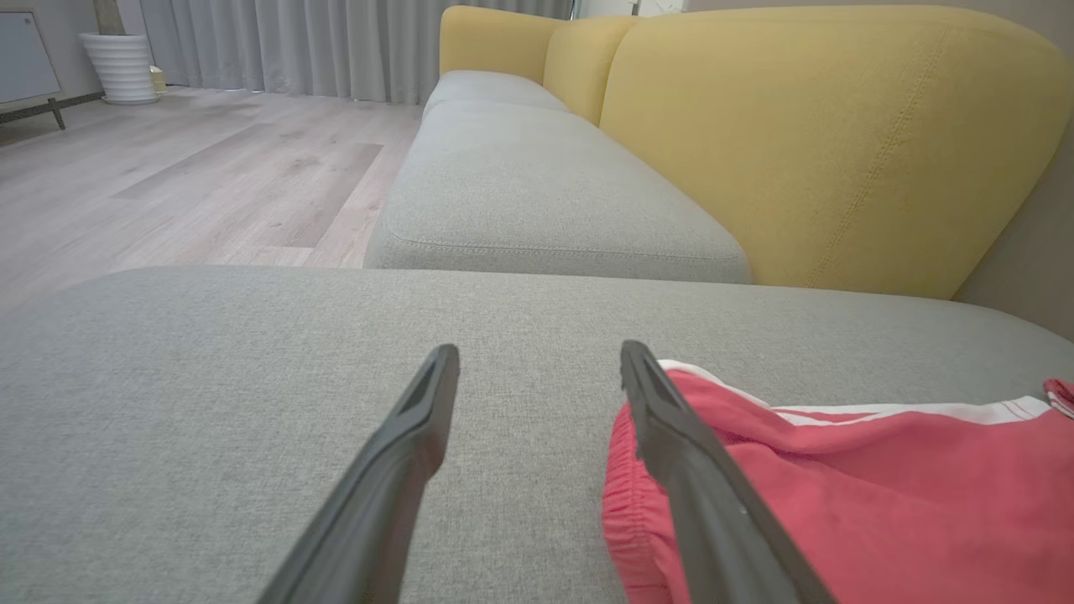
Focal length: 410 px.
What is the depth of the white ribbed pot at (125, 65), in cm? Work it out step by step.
Physical size ≈ 28.3 cm
Opposite edges: (97, 71), (149, 61)
Apparent size = √((149 − 97)² + (71 − 61)²) = 53 px
Depth = focal length × physical size ÷ apparent size = 410 × 28.3 ÷ 53 = 218.9 cm
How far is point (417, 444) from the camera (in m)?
0.078
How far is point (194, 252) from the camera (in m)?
1.054
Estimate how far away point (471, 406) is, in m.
0.232
